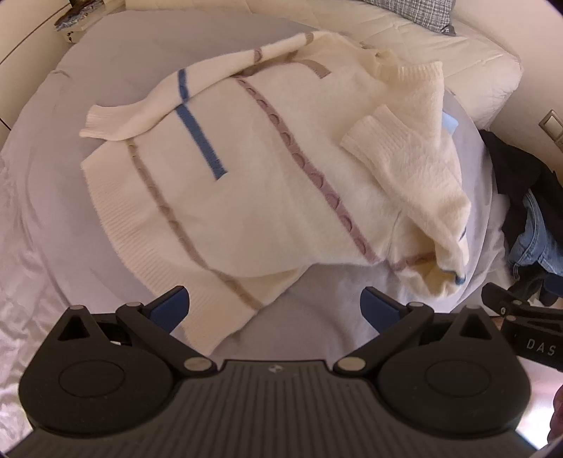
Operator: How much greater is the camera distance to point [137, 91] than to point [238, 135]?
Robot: approximately 5.8 cm
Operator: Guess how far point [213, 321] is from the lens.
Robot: approximately 35.1 cm
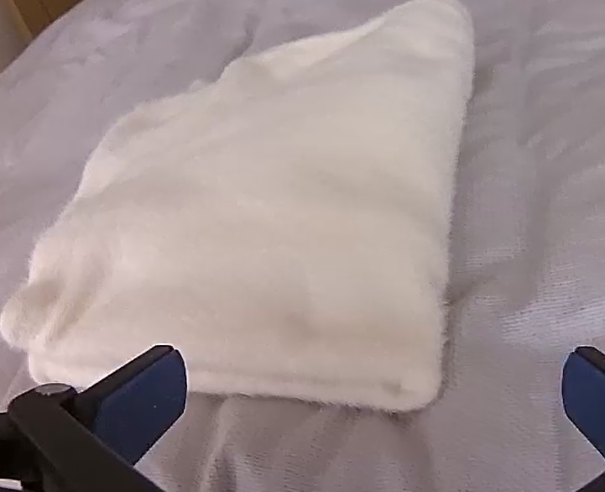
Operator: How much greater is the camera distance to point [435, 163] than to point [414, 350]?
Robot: approximately 5.2 cm
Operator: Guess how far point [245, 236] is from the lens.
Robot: approximately 28.4 cm
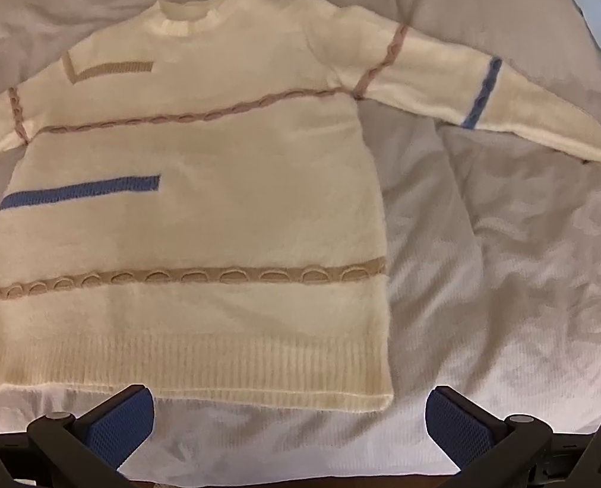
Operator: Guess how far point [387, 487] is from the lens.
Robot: approximately 34.8 cm
